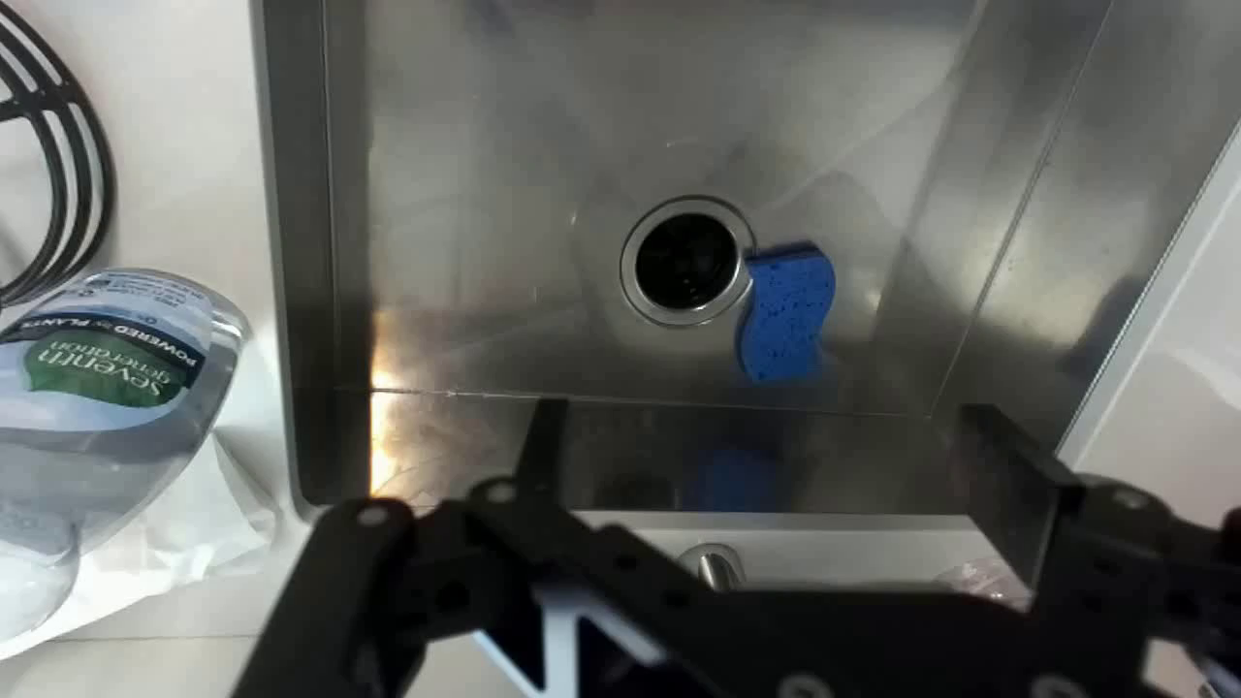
Edge to edge, the blue sponge spans 63 millimeters.
Relative to the camera, the blue sponge sits at a depth of 558 millimeters.
